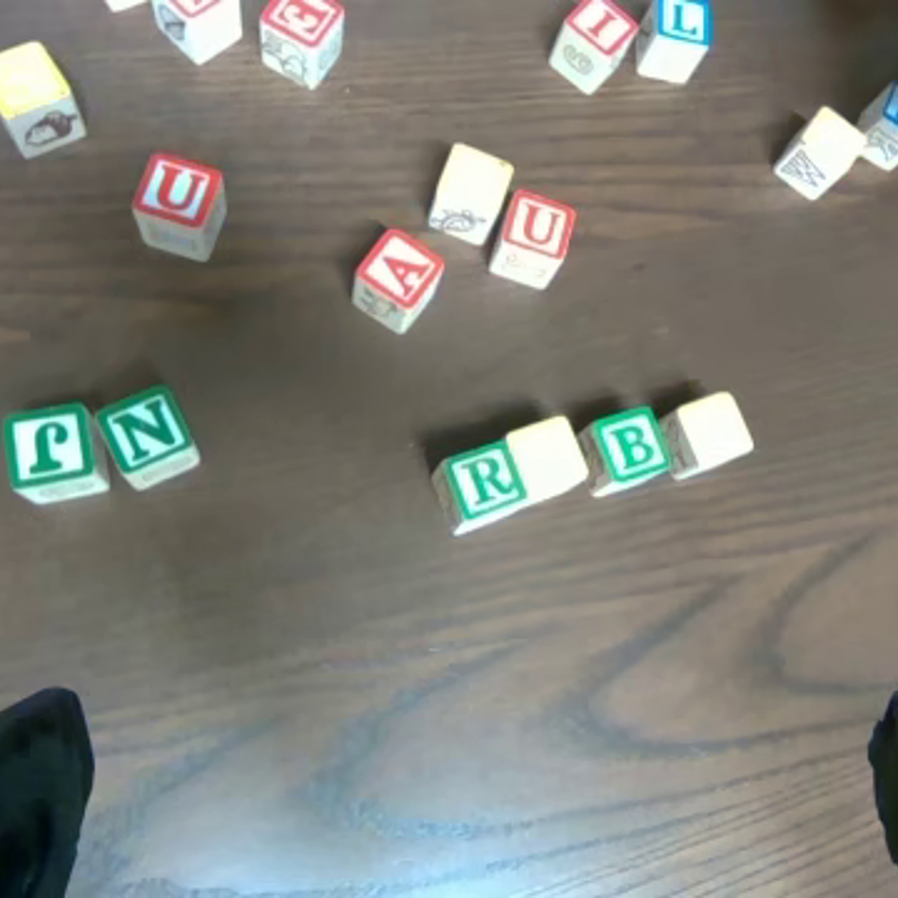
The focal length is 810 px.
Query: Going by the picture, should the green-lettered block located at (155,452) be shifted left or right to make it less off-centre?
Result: right
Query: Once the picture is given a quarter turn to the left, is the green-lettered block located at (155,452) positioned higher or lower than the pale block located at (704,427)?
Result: lower
